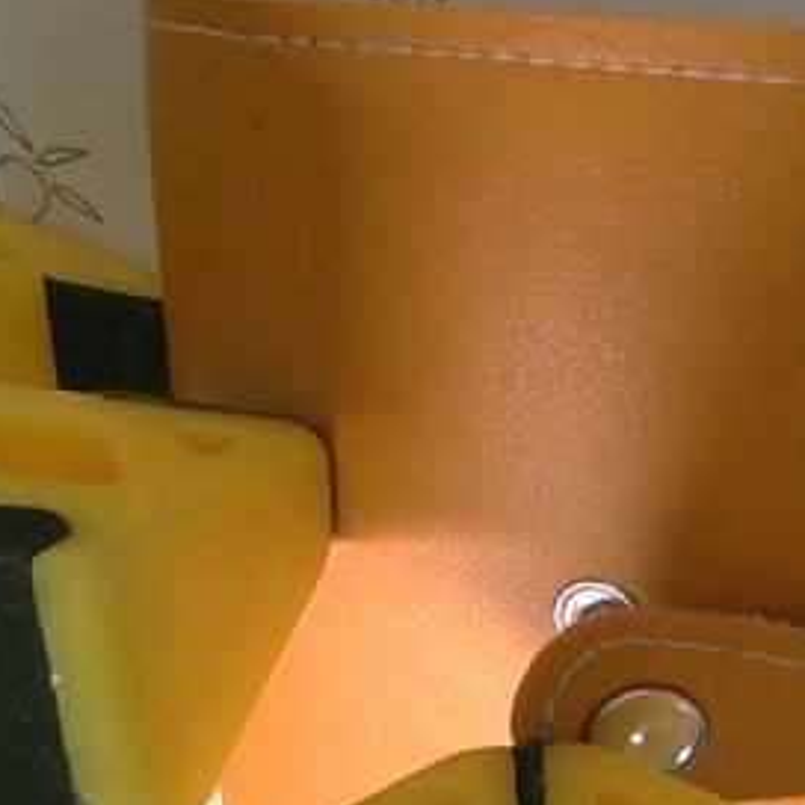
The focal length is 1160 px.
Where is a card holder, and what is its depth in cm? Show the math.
Position in the image: (620, 300)
Edge pixels: (590, 19), (590, 717)
Apparent size = 717 − 19 = 698 px
Actual size ≈ 5.5 cm
Depth = focal length × actual size / apparent size = 1160 × 5.5 / 698 = 9.1 cm
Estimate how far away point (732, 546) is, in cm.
9.6
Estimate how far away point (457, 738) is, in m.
0.117
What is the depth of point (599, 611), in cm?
10.3
